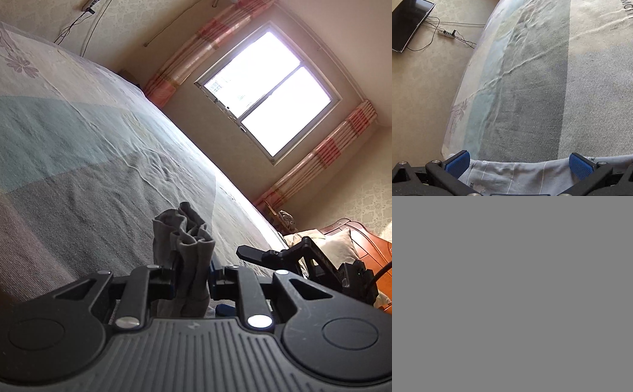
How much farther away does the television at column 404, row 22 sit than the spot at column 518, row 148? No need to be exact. About 971 mm
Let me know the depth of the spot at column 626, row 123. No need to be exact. About 107 mm
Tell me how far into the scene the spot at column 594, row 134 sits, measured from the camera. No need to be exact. About 130 mm
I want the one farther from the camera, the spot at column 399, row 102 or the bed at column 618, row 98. The spot at column 399, row 102
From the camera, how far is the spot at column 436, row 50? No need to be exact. About 1472 mm
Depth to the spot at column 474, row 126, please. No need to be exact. About 441 mm
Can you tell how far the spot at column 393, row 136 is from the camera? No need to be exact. About 1116 mm
